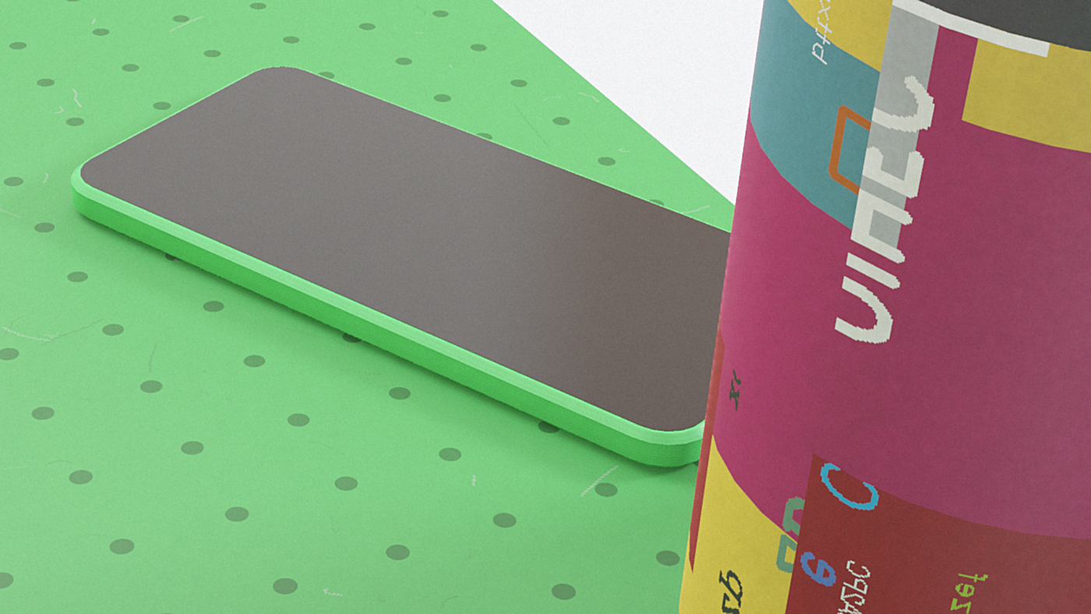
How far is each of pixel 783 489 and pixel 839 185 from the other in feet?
0.140

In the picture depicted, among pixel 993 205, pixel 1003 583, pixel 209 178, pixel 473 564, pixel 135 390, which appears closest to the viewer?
pixel 993 205

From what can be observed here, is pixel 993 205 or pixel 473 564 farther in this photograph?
pixel 473 564

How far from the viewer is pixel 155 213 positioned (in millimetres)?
438

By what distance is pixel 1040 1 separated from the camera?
20.3cm

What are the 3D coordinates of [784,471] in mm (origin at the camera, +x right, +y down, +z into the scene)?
(29, 20, 250)

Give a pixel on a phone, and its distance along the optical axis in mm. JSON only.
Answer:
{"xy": [436, 252], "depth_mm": 433}

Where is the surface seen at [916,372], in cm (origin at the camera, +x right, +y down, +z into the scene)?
(4.1, 0.7, 22.9)

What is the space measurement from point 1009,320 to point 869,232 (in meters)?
0.018

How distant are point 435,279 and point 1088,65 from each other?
0.233 metres

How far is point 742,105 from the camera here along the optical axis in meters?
0.517

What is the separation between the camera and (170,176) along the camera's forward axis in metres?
0.451

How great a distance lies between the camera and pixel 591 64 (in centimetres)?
53.0

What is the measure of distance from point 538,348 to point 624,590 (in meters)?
0.063

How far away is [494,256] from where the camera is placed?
43.3cm

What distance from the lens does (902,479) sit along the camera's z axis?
23.7 centimetres

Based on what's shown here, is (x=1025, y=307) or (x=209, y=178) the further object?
(x=209, y=178)

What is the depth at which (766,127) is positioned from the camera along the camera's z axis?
0.788 ft
